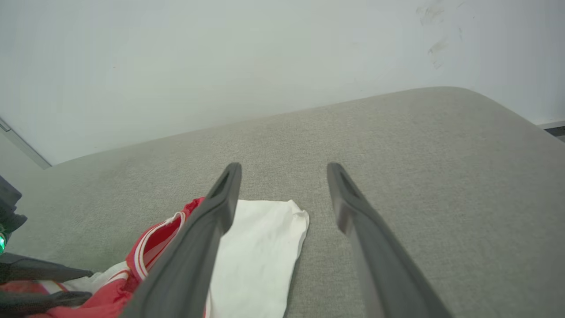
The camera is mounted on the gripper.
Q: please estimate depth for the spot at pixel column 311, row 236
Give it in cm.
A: 21.2 centimeters from the camera.
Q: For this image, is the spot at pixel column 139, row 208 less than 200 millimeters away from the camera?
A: No.
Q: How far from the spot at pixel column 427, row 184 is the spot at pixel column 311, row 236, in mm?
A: The distance is about 141 millimeters.
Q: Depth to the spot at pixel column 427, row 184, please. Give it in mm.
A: 232 millimeters, roughly.
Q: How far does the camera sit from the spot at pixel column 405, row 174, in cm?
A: Looks like 24.9 centimeters.
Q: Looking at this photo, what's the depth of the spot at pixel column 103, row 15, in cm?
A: 50.1 centimeters from the camera.
